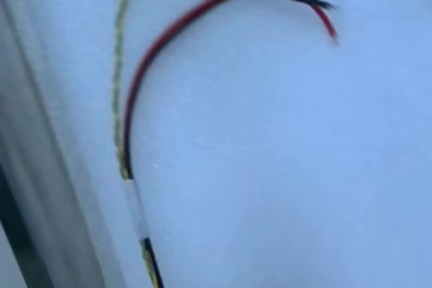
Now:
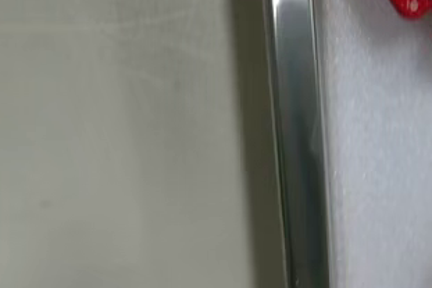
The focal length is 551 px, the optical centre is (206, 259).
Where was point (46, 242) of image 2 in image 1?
out of view
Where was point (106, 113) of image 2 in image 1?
out of view
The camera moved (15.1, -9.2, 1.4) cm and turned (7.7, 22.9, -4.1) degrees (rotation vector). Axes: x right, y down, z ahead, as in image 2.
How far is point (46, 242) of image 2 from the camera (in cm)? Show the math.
Same point in image 1: out of view, so can't triangulate
Estimated depth ≈ 17.3 cm
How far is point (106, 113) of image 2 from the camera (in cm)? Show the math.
Same point in image 1: out of view, so can't triangulate
Estimated depth ≈ 16.6 cm
